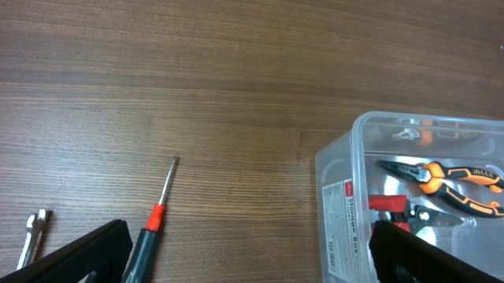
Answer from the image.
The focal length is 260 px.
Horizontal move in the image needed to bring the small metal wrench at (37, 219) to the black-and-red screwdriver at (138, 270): right.
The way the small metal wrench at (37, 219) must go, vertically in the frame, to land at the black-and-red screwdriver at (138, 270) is down.
